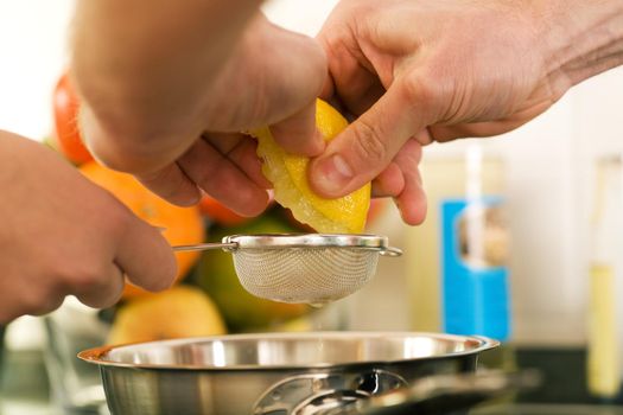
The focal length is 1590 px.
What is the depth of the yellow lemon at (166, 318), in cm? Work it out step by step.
Edges: (107, 338), (225, 326)
Physical span ~ 5.9 cm
Span in the image = sqrt((225 - 107)**2 + (338 - 326)**2) = 119 px
Depth = focal length * physical span / span in the image = 1590 * 5.9 / 119 = 78.8 cm
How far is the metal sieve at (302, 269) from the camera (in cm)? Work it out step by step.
Edges: (175, 251), (400, 251)
Physical span ~ 8.6 cm
Span in the image = 400 - 175 = 225 px
Depth = focal length * physical span / span in the image = 1590 * 8.6 / 225 = 60.8 cm
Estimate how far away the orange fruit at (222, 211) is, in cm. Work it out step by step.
Edges: (203, 196), (250, 220)
Physical span ~ 2.7 cm
Span in the image = sqrt((250 - 203)**2 + (220 - 196)**2) = 53 px
Depth = focal length * physical span / span in the image = 1590 * 2.7 / 53 = 81.0 cm
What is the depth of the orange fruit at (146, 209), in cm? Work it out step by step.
Edges: (95, 161), (141, 296)
Physical span ~ 7.1 cm
Span in the image = sqrt((141 - 95)**2 + (296 - 161)**2) = 143 px
Depth = focal length * physical span / span in the image = 1590 * 7.1 / 143 = 78.9 cm
